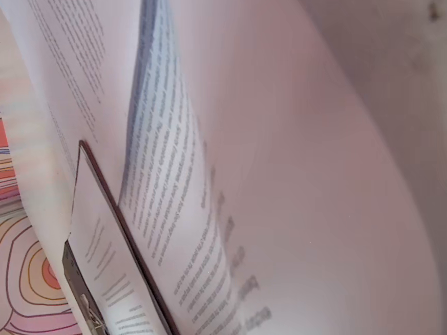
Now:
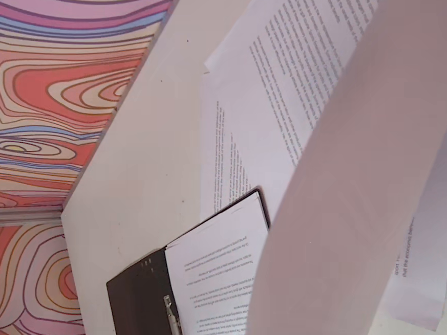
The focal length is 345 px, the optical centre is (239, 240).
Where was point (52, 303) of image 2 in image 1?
[40, 297]
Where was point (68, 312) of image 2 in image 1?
[58, 303]
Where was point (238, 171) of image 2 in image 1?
[68, 116]
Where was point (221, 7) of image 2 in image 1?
out of view
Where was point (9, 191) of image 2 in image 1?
out of view
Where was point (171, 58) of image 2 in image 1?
out of view
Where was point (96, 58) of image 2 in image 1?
out of view
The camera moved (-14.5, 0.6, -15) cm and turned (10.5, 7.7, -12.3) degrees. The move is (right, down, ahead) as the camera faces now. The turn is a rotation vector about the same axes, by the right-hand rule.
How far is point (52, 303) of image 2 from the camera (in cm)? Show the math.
In image 1: (40, 297)
Lens distortion: small
Without the rotation = (40, 297) rotated by (-10.5, -7.7, 12.3) degrees = (-53, 317)
Disparity in x = -53 - 52 = -105 px
Pixels from centre = -53 - 239 = -292 px
Depth = (focal length * move right - pixels from centre * move ahead) / disparity = (345 * (-14.5) - (-292) * (-15)) / (-105) = (-5002.5 - 4380) / (-105) = -9382.5 / (-105) = 89.4 cm
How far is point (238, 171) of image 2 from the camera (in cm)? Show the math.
In image 1: (68, 116)
Lens distortion: small, but non-square pixels can throw off triangulation
Depth ≈ 40.4 cm
